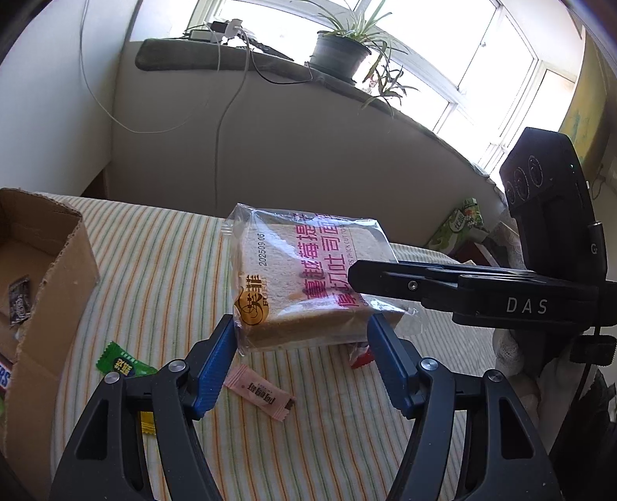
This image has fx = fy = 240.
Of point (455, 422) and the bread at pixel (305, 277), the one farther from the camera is point (455, 422).
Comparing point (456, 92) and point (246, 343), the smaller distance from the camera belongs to point (246, 343).
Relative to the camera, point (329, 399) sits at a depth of 0.157 metres.
